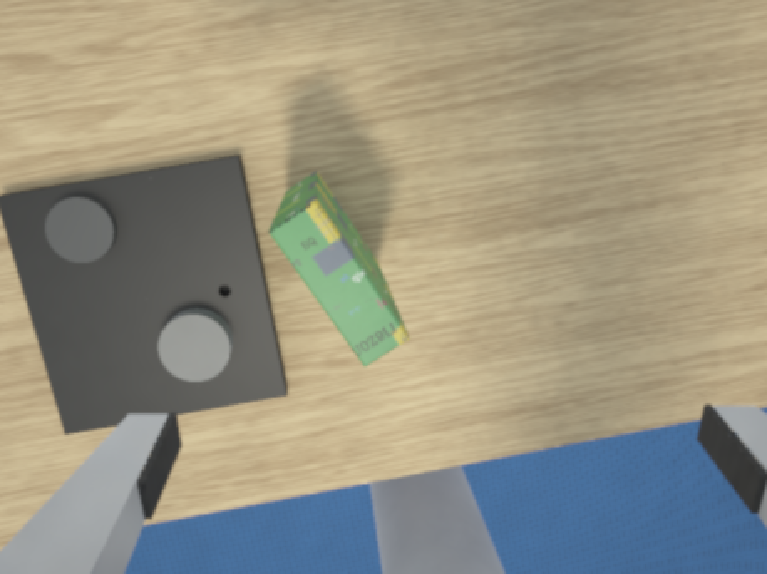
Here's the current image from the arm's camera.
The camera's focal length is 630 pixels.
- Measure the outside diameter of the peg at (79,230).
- Roughly 3 centimetres
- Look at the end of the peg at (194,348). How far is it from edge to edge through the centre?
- Roughly 4 centimetres
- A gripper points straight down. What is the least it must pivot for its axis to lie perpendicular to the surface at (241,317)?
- Roughly 0°
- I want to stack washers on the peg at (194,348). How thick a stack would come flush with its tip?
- Roughly 1 centimetre
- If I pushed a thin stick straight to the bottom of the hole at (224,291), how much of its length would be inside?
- Roughly 1 centimetre
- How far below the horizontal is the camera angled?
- Roughly 74°
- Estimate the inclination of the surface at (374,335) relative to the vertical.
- Roughly 90°
